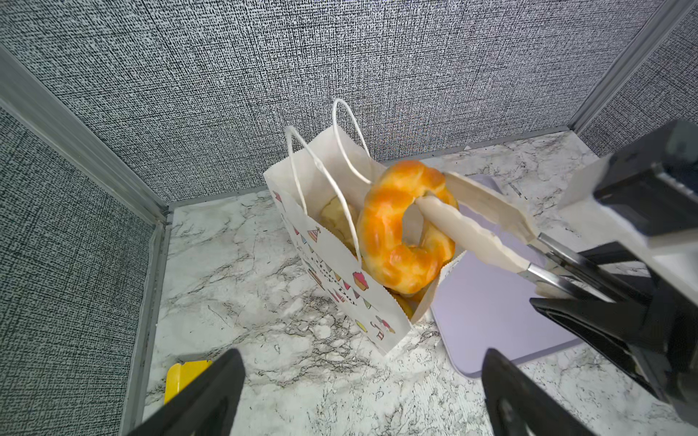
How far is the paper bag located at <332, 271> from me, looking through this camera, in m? The paper bag located at <332, 271> sits about 0.289 metres away.
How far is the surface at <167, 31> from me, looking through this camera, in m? The surface at <167, 31> sits about 0.356 metres away.
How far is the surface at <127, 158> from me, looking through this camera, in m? The surface at <127, 158> sits about 0.488 metres away.
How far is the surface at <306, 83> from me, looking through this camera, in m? The surface at <306, 83> sits about 0.473 metres away.
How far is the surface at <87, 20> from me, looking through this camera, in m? The surface at <87, 20> sits about 0.325 metres away.
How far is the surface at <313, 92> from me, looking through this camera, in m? The surface at <313, 92> sits about 0.491 metres away.
